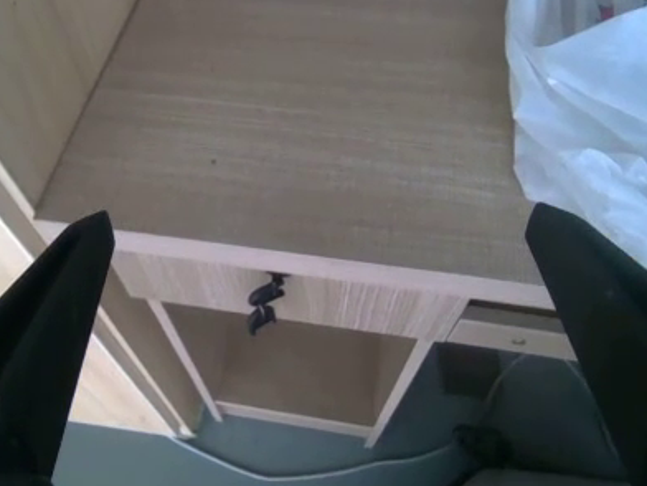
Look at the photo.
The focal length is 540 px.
1. Let me know the depth of the drawer key at (264,300).
(A) 39.8 cm
(B) 186.7 cm
(C) 86.2 cm
(A) 39.8 cm
2. I'd like the distance from the camera to point (269,414).
(A) 166.8 cm
(B) 90.5 cm
(B) 90.5 cm
3. Distance from the drawer key at (264,300) to point (636,134)?
(A) 25.9 cm
(B) 52.3 cm
(C) 6.4 cm
(D) 12.9 cm
(A) 25.9 cm
